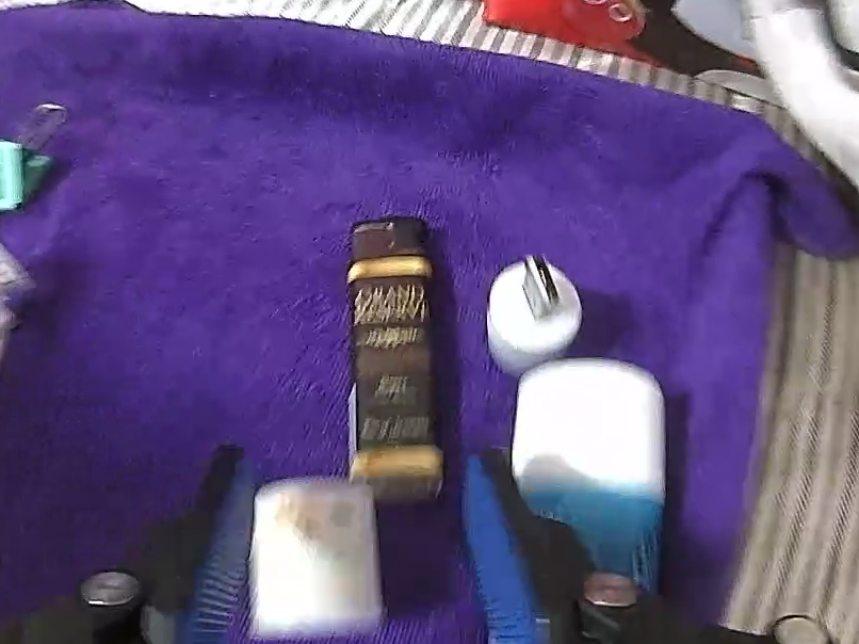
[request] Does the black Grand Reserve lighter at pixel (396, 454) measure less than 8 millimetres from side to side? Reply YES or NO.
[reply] NO
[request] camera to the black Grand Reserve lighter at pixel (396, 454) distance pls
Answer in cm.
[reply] About 15.7 centimetres.
